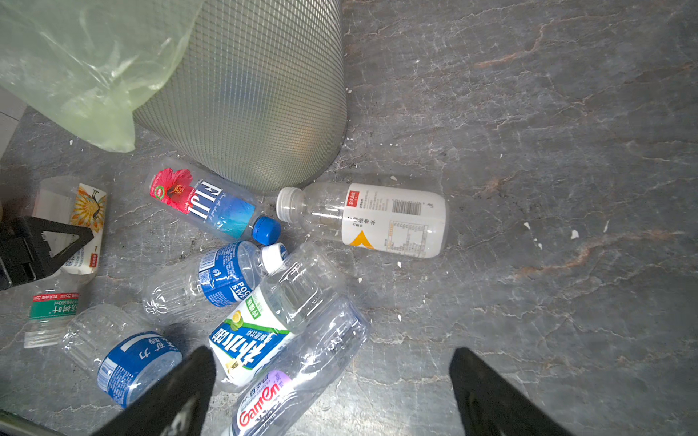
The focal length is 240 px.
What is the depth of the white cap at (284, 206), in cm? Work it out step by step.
Physical size ≈ 3.9 cm
Opposite edges: (281, 219), (291, 187)
Size in pixels = √((291 - 281)² + (219 - 187)²) = 34 px
Depth = focal length × physical size / size in pixels = 240 × 3.9 / 34 = 27.5 cm
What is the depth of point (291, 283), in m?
0.252
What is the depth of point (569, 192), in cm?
28.9
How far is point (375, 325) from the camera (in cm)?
28.6
